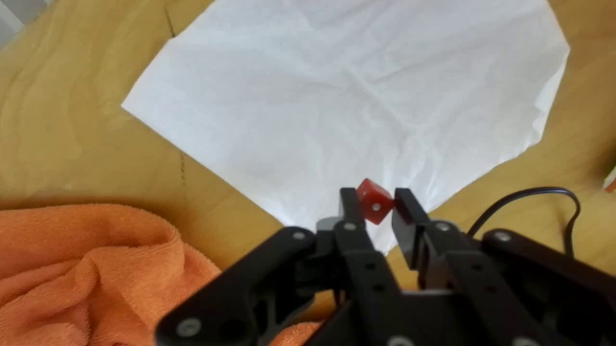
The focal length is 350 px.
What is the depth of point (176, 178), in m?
0.23
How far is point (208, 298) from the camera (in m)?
0.09
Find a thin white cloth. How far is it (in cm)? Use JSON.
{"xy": [317, 94], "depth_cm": 21.4}
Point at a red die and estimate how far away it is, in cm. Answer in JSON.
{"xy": [373, 195], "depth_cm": 16.6}
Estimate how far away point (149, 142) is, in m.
0.22
